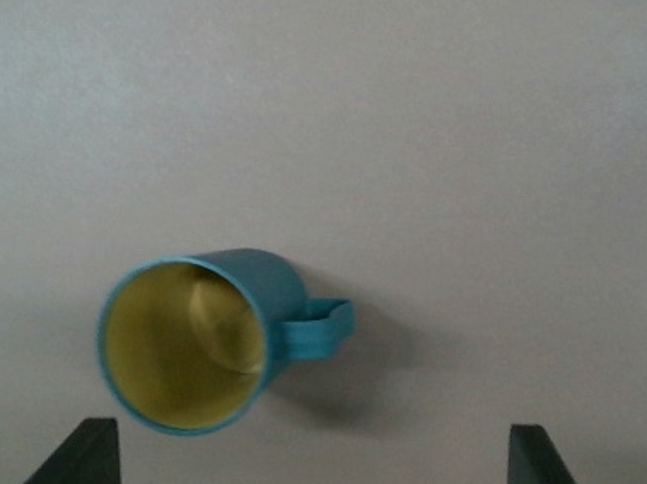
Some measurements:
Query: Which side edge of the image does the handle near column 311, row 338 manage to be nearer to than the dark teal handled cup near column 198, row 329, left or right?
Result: right
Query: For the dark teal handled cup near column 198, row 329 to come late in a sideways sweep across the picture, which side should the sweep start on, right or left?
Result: right
